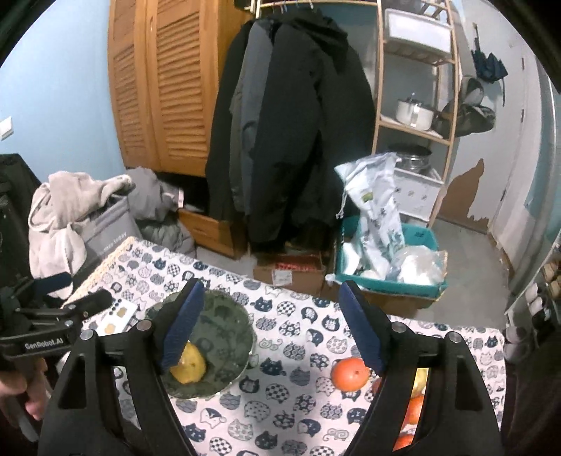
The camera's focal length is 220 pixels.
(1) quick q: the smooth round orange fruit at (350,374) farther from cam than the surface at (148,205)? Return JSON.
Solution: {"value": false}
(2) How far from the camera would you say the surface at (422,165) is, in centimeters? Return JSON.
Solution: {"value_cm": 67.1}
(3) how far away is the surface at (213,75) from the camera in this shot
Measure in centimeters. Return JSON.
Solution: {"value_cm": 55.8}
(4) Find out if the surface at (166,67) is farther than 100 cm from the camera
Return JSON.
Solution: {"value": false}
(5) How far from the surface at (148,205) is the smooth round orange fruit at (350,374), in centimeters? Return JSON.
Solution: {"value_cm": 89.0}
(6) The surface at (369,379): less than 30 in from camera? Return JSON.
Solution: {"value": true}
